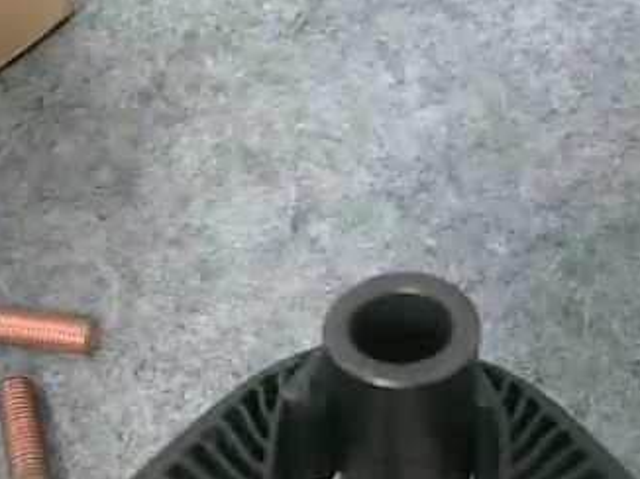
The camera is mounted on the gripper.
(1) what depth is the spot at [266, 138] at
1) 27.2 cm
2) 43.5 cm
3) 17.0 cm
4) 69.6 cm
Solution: 1)
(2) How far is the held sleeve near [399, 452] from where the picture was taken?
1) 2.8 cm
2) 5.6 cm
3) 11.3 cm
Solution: 3)
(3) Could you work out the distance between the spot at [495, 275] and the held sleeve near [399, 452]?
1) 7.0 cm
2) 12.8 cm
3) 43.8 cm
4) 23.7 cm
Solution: 2)
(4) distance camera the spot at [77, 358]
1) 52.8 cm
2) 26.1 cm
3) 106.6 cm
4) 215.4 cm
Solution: 2)
